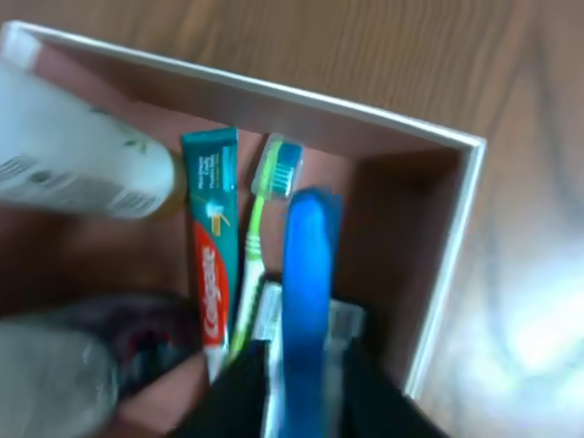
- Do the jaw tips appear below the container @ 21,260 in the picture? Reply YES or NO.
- YES.
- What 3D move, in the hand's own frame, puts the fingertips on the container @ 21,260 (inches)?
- The hand-frame displacement from the fingertips to the container @ 21,260 is 5.8 inches to the left, 1.6 inches down and 4.3 inches forward.
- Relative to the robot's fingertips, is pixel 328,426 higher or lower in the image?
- In the image, pixel 328,426 appears lower than the robot's fingertips.
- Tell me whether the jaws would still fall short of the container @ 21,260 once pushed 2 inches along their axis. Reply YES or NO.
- YES
